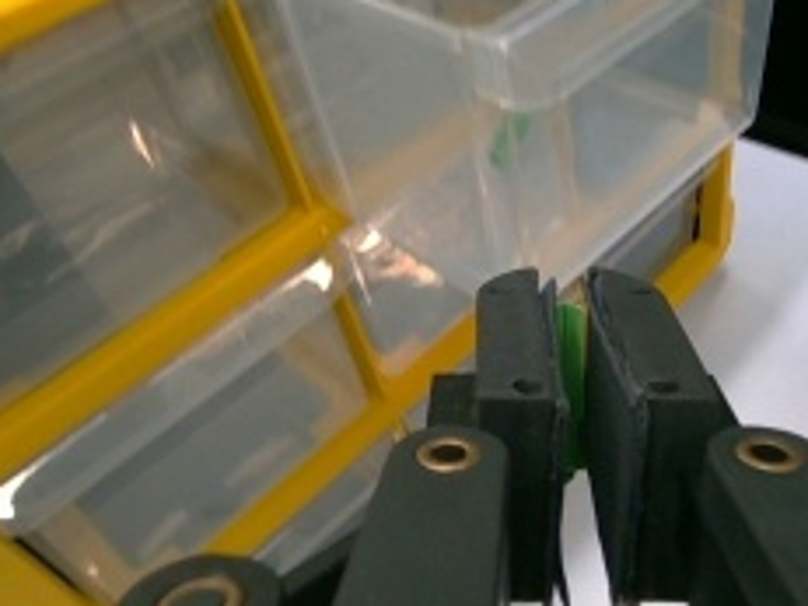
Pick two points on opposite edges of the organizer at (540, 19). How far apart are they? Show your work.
Physical size ~ 13.3 cm
Edge pixels: (317, 143), (768, 3)
Apparent size = sqrt((768 - 317)**2 + (143 - 3)**2) = 472 px
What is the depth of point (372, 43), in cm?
15.7
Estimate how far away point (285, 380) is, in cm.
26.4
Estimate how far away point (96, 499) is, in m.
0.22
